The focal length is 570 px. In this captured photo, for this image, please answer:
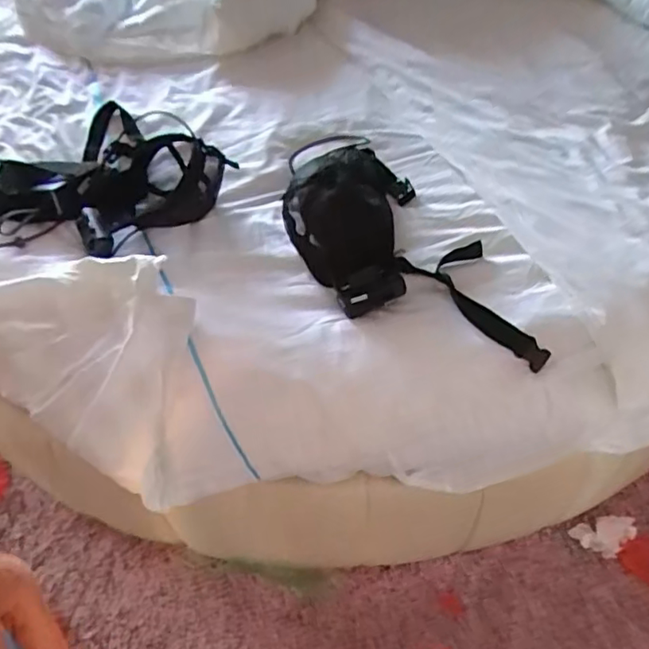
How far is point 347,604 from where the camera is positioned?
3.524ft

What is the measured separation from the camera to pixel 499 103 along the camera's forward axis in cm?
105.2

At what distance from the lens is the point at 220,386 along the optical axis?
30.94 inches

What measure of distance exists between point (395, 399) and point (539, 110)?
0.636 m

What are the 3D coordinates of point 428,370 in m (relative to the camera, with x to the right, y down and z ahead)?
(0.147, 0.065, 0.801)

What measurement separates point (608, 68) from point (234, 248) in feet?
2.905

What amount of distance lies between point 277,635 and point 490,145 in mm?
978

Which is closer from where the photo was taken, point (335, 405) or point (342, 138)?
point (335, 405)

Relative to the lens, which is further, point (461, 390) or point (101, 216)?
point (101, 216)

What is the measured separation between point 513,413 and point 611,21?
1.075 m

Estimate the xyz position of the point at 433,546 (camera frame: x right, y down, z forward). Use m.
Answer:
(0.203, 0.415, 1.059)

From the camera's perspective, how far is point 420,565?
1121mm

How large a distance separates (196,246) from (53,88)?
56.7cm

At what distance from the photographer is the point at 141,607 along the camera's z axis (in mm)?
1095

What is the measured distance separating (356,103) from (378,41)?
0.121 metres

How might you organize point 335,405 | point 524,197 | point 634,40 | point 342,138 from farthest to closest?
point 634,40 → point 342,138 → point 524,197 → point 335,405

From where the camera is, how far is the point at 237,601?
109.5 centimetres

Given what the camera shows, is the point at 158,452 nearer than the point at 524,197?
Yes

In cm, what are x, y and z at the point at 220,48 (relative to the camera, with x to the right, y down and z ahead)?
(-21.9, -58.1, 119.5)

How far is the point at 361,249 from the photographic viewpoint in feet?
3.177

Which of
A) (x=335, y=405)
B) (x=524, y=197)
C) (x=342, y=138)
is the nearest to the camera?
(x=335, y=405)

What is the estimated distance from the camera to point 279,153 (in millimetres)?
1076

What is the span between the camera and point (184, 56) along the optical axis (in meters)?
1.171
